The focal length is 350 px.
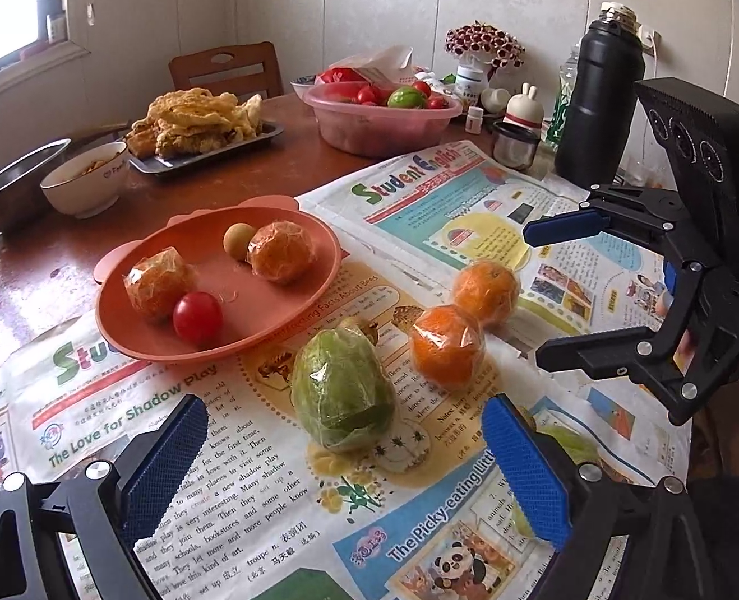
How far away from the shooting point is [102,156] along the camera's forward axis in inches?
12.00

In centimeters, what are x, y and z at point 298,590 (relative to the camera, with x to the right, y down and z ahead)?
(-2.5, 11.2, 9.6)

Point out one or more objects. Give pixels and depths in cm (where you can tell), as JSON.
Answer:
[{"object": "steel bowl", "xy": [21, 184]}, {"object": "wrapped green fruit", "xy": [342, 391], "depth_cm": 12.3}, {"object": "round wooden table", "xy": [29, 263]}, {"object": "black flask", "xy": [599, 94], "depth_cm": 32.8}, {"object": "small brown fruit", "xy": [238, 238], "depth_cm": 21.9}, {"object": "orange-pink plate", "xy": [142, 341], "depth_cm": 16.1}]

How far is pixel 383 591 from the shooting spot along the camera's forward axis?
0.10 m

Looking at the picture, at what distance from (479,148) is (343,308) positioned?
1.293ft

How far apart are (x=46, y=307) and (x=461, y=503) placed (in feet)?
1.03

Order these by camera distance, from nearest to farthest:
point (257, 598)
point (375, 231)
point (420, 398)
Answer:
1. point (257, 598)
2. point (420, 398)
3. point (375, 231)

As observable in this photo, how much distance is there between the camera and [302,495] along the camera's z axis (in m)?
0.13

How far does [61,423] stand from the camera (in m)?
0.12

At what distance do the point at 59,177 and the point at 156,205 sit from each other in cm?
15.7

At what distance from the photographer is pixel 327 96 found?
0.44m

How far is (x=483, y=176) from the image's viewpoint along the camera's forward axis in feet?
1.25

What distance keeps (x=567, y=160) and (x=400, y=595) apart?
53.4 cm

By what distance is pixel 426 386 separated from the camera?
0.17 m

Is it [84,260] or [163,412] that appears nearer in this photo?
[163,412]

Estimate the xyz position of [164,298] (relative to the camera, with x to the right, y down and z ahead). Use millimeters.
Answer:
(-115, -1, 170)

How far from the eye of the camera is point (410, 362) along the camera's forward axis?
18.5cm

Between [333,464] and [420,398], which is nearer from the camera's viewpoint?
[333,464]
